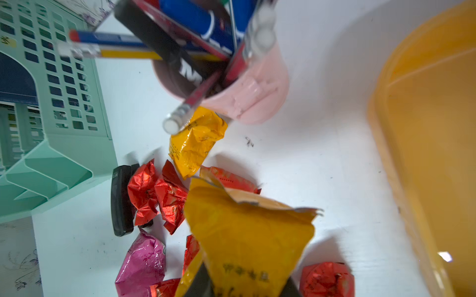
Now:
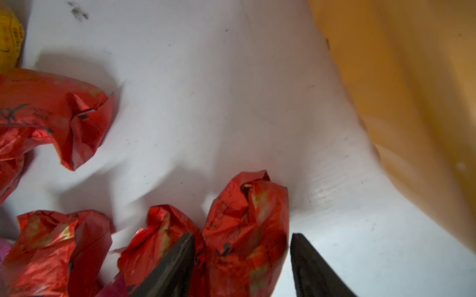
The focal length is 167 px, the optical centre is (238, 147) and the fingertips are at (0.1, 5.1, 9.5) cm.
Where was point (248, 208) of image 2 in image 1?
[336, 285]
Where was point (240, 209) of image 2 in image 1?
[329, 283]
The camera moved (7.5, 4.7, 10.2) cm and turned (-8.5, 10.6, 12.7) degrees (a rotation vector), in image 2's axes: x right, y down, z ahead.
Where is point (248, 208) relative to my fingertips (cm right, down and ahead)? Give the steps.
Same point in image 1: (336, 285)
Lens distortion: small
With the camera's turn undone = (336, 285) rotated by (8.5, -10.6, -12.7) degrees = (312, 221)
Parallax in x = 312 - 248 = 64 px
Pixels from centre = 312 - 238 = 74 px
Depth = (focal length × move right - pixels from centre × move ahead) / parallax = (167 × 7.5 - 74 × 10.2) / 64 = (1252.5 - 754.8) / 64 = 497.7 / 64 = 7.8 cm
Right of the camera ≈ 0.5 cm
Down from the camera ≈ 2.6 cm
Offset = (right, down, depth) - fingertips = (0.5, 2.6, 7.8) - (0.1, 5.1, 9.5) = (0.4, -2.5, -1.7) cm
Between the fingers? no
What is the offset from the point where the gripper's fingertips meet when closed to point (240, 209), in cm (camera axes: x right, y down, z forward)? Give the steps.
Same point in image 1: (329, 283)
Lens distortion: small
With the camera's turn undone = (329, 283) rotated by (8.5, -10.6, -12.7) degrees = (306, 221)
Parallax in x = 306 - 240 = 66 px
Pixels from centre = 306 - 238 = 68 px
Depth = (focal length × move right - pixels from centre × move ahead) / parallax = (167 × 7.5 - 68 × 10.2) / 66 = (1252.5 - 693.6) / 66 = 558.9 / 66 = 8.5 cm
Right of the camera ≈ 0.1 cm
Down from the camera ≈ 2.9 cm
Offset = (right, down, depth) - fingertips = (0.1, 2.9, 8.5) - (0.1, 5.1, 9.5) = (0.0, -2.2, -1.0) cm
Between the fingers? no
